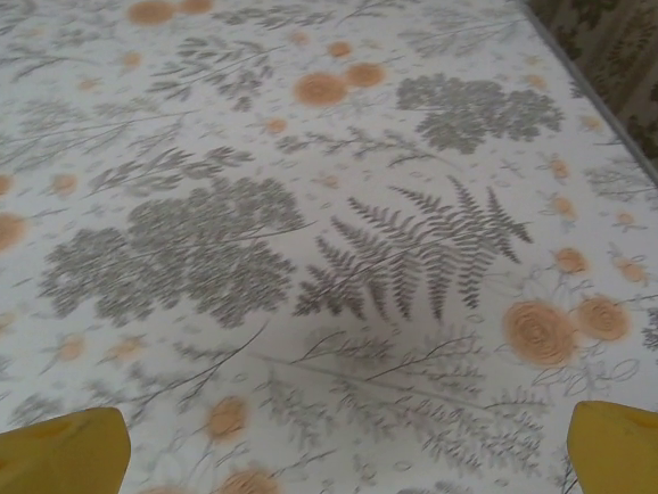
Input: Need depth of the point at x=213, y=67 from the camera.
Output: Maybe 365 mm.
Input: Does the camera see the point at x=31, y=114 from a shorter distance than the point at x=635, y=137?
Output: Yep
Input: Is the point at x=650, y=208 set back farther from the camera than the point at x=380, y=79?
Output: Nope
